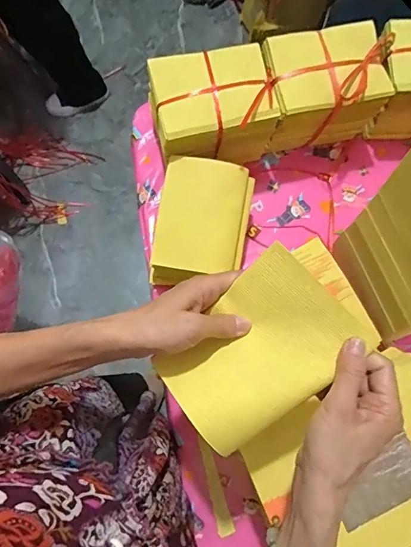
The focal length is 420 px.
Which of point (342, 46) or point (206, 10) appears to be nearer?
point (342, 46)

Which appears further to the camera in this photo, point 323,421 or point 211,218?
point 211,218

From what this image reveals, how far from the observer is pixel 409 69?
23.89 inches

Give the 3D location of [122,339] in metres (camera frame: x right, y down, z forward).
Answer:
(-0.067, 0.053, 0.336)

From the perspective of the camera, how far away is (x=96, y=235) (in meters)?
1.461

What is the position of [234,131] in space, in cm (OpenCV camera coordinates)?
(4.0, -19.9, 58.6)

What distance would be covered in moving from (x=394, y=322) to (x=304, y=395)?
265 millimetres

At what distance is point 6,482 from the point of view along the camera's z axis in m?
0.252

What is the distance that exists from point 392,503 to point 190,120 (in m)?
0.517

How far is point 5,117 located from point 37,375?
1.430 metres

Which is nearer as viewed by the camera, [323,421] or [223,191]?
[323,421]

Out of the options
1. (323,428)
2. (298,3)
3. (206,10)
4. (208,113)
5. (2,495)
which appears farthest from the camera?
(206,10)

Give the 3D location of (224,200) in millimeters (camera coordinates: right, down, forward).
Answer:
(26, -103, 589)

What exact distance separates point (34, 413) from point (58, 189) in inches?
46.61

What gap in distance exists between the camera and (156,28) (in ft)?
5.576

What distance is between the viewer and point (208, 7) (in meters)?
1.676

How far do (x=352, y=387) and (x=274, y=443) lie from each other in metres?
0.168

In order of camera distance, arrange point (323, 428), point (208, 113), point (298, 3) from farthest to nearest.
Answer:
point (298, 3) → point (208, 113) → point (323, 428)

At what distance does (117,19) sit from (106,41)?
0.313 feet

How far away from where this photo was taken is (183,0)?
5.415ft

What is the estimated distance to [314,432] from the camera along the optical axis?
318 millimetres

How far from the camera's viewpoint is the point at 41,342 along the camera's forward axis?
342 millimetres

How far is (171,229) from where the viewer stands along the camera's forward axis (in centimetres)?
59.6
